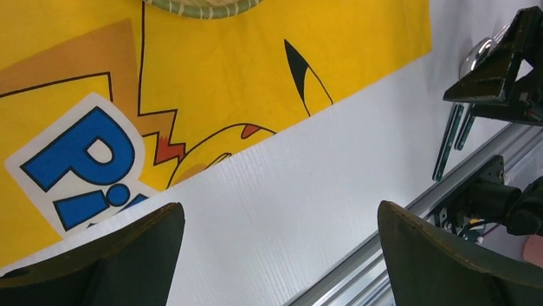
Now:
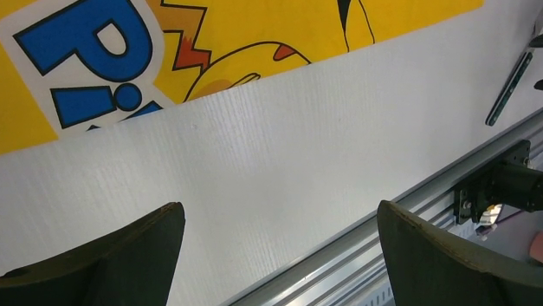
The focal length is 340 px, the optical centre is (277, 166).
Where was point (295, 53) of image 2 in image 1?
[260, 128]
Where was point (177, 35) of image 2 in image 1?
[155, 136]
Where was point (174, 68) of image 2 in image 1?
[155, 164]
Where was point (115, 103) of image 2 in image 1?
[108, 202]
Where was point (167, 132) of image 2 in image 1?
hidden
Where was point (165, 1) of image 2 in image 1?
[141, 112]
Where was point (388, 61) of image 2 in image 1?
[348, 116]
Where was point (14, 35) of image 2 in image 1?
[20, 166]
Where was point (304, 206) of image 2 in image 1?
[288, 255]
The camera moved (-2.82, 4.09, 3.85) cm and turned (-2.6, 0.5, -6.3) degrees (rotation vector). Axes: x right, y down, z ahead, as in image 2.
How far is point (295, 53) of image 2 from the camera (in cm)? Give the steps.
Same point in image 1: (260, 128)
Lens distortion: small
Without the rotation = (260, 128) rotated by (2.6, -0.5, 6.3) degrees = (262, 110)
Shift in y = 110 - 53 = 57 px
Pixels from centre = 110 - 166 = -56 px
Depth = (focal length * move down - pixels from centre * move ahead) / shift = (340 * 4.09 - (-56) * 3.85) / 57 = (1390.6 - (-215.6)) / 57 = 1606.2 / 57 = 28.2 cm
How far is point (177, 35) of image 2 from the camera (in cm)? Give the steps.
Same point in image 1: (155, 136)
Lens distortion: small
Without the rotation = (155, 136) rotated by (2.6, -0.5, 6.3) degrees = (156, 107)
Shift in y = 107 - 35 = 72 px
Pixels from centre = 107 - 166 = -59 px
Depth = (focal length * move down - pixels from centre * move ahead) / shift = (340 * 4.09 - (-59) * 3.85) / 72 = (1390.6 - (-227.15)) / 72 = 1617.75 / 72 = 22.5 cm
